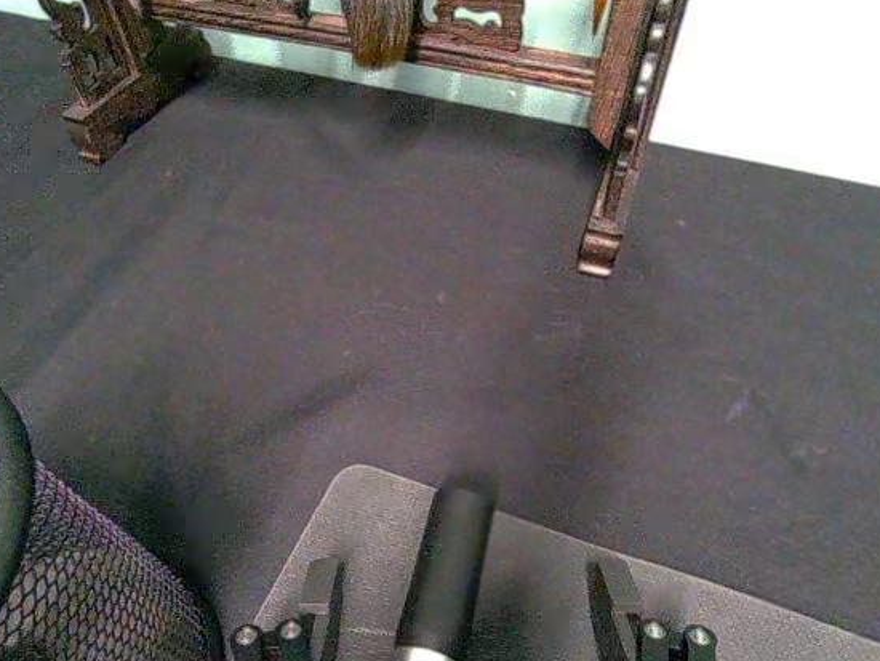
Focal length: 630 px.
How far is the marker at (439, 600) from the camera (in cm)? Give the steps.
Physical size ~ 1.8 cm
Edges: (409, 593), (474, 609)
Apparent size = sqrt((474 - 409)**2 + (609 - 593)**2) = 67 px
Depth = focal length * physical size / apparent size = 630 * 1.8 / 67 = 16.9 cm
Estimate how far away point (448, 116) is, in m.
0.325
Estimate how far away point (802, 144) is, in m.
0.284
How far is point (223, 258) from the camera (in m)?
0.269
